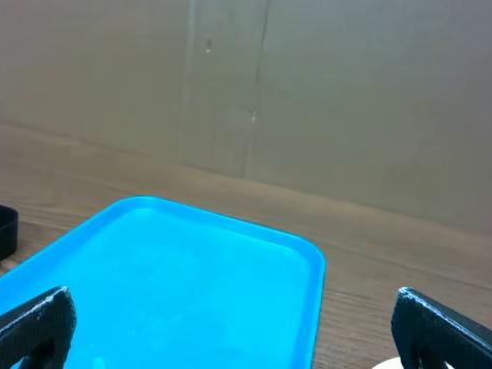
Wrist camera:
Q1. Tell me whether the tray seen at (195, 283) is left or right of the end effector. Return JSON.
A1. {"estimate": "left"}

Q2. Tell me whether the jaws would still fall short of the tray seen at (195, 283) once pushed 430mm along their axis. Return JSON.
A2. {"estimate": false}

